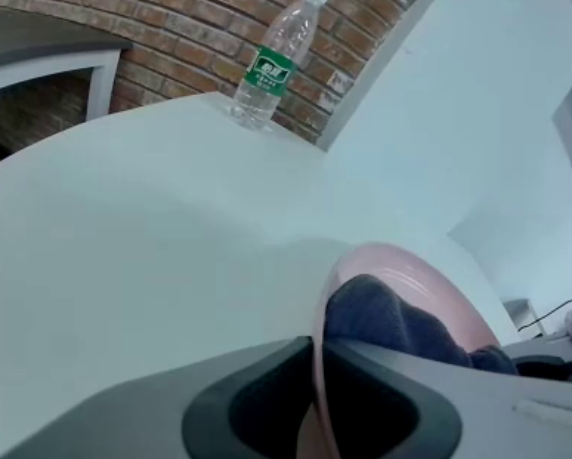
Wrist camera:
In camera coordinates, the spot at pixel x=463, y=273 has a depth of 38.5 cm.
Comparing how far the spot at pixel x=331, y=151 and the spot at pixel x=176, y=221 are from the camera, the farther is the spot at pixel x=331, y=151.
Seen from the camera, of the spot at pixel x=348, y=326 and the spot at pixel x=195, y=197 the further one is the spot at pixel x=195, y=197.
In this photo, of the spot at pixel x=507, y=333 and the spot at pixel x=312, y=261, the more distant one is the spot at pixel x=507, y=333.
